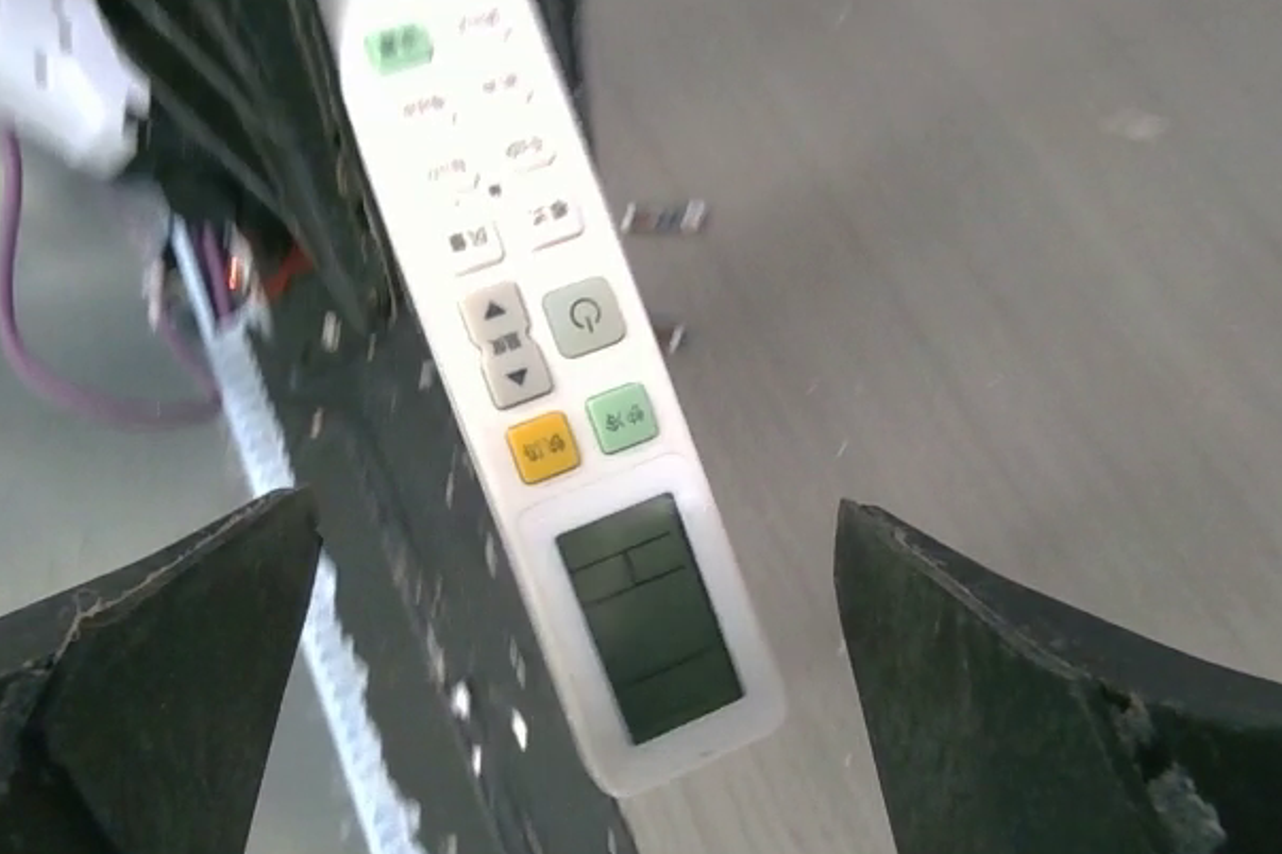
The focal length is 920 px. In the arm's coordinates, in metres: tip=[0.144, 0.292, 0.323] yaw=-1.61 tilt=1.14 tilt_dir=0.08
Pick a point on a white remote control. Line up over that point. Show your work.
White remote control: pixel (487, 188)
Spot straight below the gripper: (571, 517)
Offset right in the picture ≈ -0.011 m
Offset up in the picture ≈ 0.054 m
Picture right, in the arm's axes = (cos(yaw), sin(yaw)) = (cos(-1.61), sin(-1.61)) = (-0.039, -0.999)
Picture up, in the arm's axes = (-sin(yaw), cos(yaw)) = (0.999, -0.039)
Move = offset right × picture right + offset up × picture up = -0.011 × (-0.039, -0.999) + 0.054 × (0.999, -0.039) = (0.054, 0.009) m
Target = tip + move = (0.144, 0.292) + (0.054, 0.009) = (0.198, 0.301) m
Length of the move = √(0.054² + 0.009²) = 0.055 m
Lined up to begin with (within 0.02 m)? 0.055 ≥ 0.02, so no
